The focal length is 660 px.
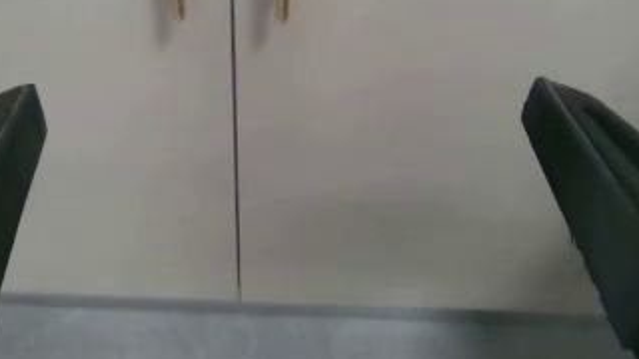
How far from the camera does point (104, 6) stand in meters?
0.505

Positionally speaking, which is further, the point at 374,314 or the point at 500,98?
the point at 374,314

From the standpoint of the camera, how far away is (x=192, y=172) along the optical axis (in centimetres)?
65.4

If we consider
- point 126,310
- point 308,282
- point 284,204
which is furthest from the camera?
point 126,310

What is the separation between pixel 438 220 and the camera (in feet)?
2.390

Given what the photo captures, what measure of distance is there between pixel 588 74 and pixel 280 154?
0.932 ft

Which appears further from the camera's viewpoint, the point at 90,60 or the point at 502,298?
the point at 502,298

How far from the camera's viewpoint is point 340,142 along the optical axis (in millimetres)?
633

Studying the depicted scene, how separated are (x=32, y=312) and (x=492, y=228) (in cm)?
63.4

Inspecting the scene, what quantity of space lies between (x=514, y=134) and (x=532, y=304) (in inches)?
12.12

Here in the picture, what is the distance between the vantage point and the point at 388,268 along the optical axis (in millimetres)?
793

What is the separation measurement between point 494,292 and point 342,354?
22.1 centimetres

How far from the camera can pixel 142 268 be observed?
0.774 metres

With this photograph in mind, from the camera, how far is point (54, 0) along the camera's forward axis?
498 millimetres

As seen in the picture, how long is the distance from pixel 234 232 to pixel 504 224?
0.295 meters

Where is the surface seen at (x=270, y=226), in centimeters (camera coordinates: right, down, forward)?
(-5.7, 5.2, 72.6)

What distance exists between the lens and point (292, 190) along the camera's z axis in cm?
68.2

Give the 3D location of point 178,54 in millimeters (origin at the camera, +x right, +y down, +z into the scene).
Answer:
(-122, -107, 545)

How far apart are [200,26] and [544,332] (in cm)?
69.2

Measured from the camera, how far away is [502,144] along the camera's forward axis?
647 millimetres

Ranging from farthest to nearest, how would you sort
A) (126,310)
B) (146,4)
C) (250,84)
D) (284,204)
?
(126,310) > (284,204) > (250,84) > (146,4)

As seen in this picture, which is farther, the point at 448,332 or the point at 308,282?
the point at 448,332

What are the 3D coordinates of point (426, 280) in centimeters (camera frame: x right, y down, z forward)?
(12.4, 12.0, 81.3)
